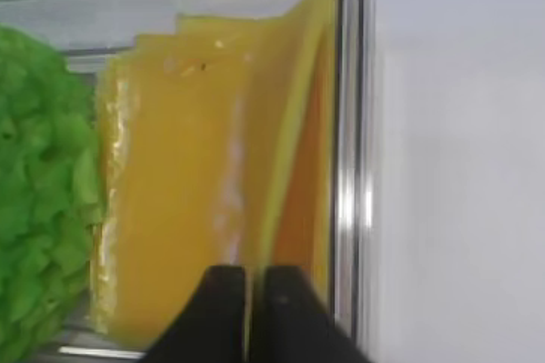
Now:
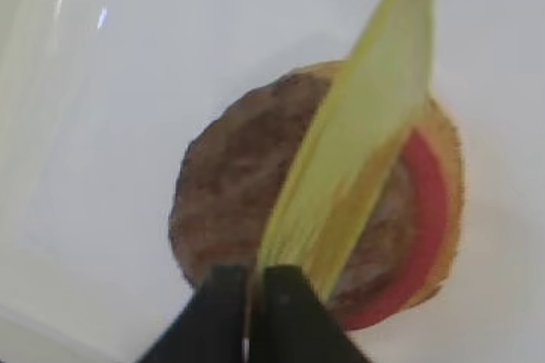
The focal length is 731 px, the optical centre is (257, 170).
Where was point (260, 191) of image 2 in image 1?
out of view
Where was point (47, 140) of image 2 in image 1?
out of view
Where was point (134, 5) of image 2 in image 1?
out of view
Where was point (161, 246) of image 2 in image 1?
out of view
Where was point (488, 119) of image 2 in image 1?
out of view
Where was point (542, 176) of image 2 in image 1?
out of view
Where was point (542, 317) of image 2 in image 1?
out of view
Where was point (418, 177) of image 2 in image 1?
out of view
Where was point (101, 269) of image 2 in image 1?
out of view
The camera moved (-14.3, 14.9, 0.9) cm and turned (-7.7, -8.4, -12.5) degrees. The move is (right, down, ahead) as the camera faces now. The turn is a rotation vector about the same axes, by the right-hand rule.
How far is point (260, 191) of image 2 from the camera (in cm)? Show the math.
Same point in image 1: out of view, so can't triangulate
Depth ≈ 25.4 cm
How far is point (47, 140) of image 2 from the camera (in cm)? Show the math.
Same point in image 1: out of view, so can't triangulate
Depth ≈ 34.4 cm
